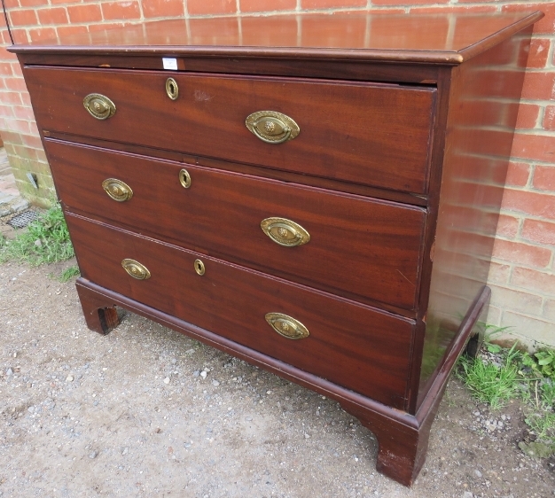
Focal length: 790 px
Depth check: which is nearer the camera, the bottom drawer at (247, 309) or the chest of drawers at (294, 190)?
The chest of drawers is nearer.

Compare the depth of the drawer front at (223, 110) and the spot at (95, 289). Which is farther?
The spot at (95, 289) is deeper.

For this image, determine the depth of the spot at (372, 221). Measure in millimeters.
Maybe 1631 millimeters.

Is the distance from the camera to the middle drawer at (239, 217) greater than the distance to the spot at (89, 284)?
No.

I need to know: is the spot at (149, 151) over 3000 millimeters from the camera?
No.

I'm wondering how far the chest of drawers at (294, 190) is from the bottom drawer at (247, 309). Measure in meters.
Roughly 0.408 meters in a straight line.

